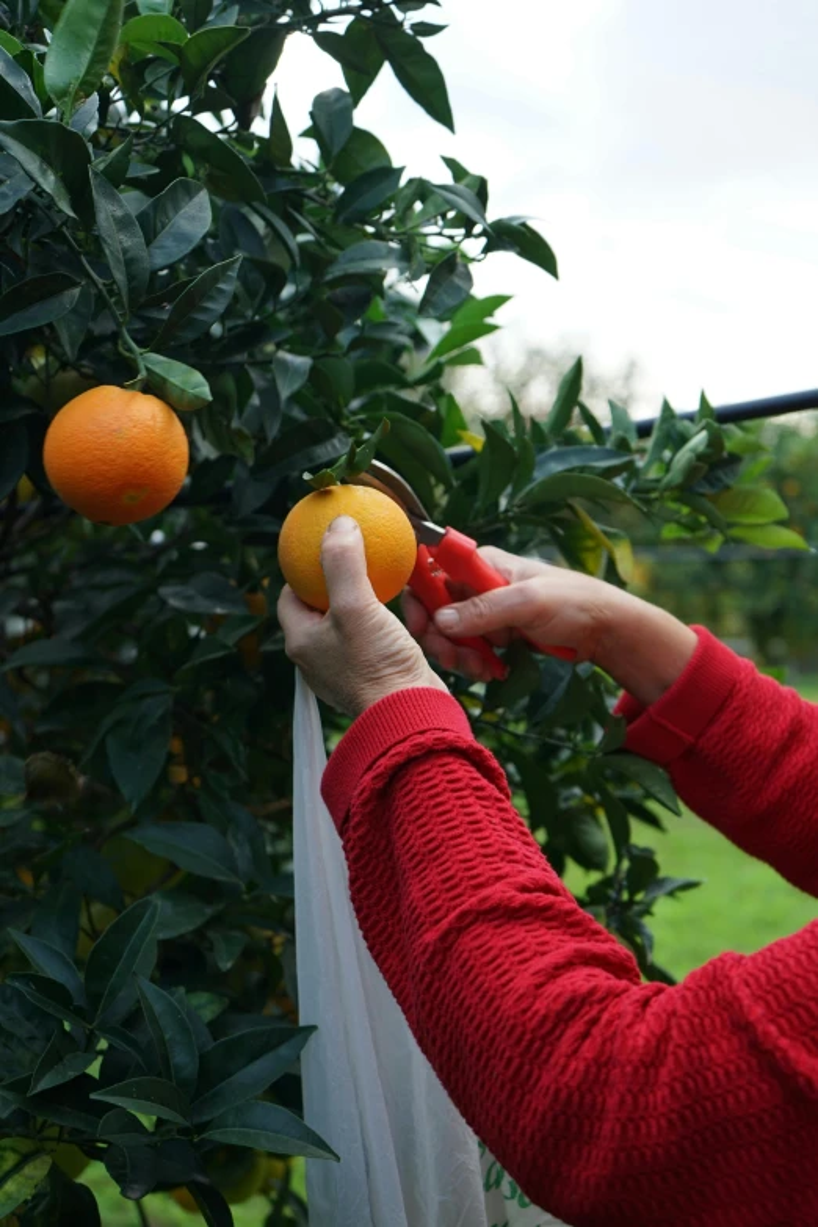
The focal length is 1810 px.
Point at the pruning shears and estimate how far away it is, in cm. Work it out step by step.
Position in the image: (445, 561)
Edges: (370, 464), (560, 658)
Size in the image = √((560 - 370)² + (658 - 464)²) = 272 px
Physical size ≈ 17.0 cm
Depth = focal length × physical size / size in the image = 1810 × 17.0 / 272 = 113.1 cm
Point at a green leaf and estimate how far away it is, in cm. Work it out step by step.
Position in the image: (121, 242)
Edges: (97, 173), (138, 303)
Size in the image = √((138 - 97)² + (303 - 173)²) = 136 px
Physical size ≈ 7.0 cm
Depth = focal length × physical size / size in the image = 1810 × 7.0 / 136 = 93.2 cm
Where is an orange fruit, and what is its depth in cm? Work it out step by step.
Position in the image: (116, 455)
Edges: (46, 442), (187, 467)
Size in the image = √((187 - 46)² + (467 - 442)²) = 143 px
Physical size ≈ 7.6 cm
Depth = focal length × physical size / size in the image = 1810 × 7.6 / 143 = 96.2 cm
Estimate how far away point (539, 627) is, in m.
1.183
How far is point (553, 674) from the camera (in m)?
1.229
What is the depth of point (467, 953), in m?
0.880
